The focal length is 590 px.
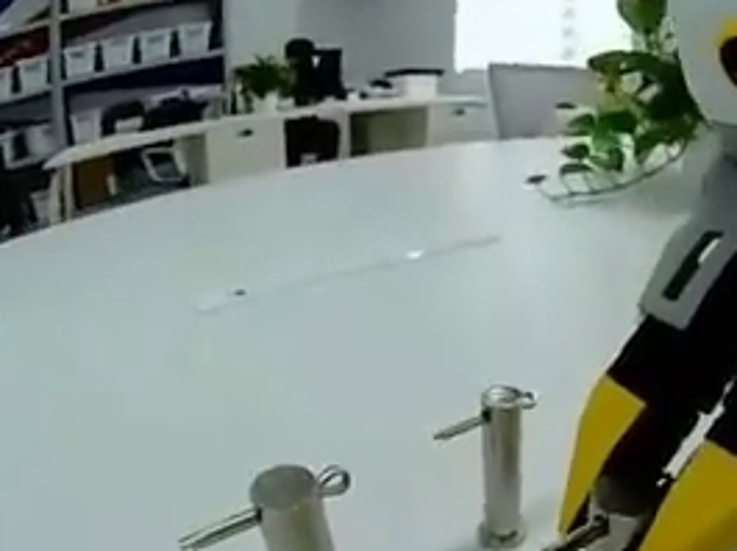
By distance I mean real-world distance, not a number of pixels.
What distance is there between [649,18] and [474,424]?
2.617 feet

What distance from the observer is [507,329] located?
1.223ft

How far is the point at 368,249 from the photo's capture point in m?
0.562

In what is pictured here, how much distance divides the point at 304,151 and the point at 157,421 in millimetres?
3879

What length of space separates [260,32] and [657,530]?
5529 mm

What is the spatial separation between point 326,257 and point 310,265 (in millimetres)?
23

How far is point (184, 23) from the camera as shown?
4.741 meters

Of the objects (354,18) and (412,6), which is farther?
(354,18)

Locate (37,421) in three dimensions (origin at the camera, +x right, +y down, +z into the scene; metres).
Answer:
(-0.214, 0.078, 0.323)

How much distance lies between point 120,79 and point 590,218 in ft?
16.251

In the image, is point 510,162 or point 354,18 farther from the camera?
point 354,18

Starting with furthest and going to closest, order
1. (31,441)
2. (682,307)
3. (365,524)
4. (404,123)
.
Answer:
1. (404,123)
2. (31,441)
3. (365,524)
4. (682,307)

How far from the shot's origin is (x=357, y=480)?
0.810 ft

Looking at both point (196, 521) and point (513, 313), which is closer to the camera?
point (196, 521)

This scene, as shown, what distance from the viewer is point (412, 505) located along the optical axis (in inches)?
8.94

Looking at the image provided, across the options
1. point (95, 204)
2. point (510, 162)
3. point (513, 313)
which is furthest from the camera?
point (95, 204)

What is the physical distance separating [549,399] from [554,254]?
0.251m

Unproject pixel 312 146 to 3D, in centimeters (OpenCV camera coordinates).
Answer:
(-41.4, -90.8, 409.1)

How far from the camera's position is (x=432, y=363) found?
0.340 metres

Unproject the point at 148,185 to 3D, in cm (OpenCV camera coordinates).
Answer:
(-169.0, -72.2, 425.3)

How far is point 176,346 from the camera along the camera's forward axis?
0.399 meters

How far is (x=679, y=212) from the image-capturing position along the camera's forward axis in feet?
2.138

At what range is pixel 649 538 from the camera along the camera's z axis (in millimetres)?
120
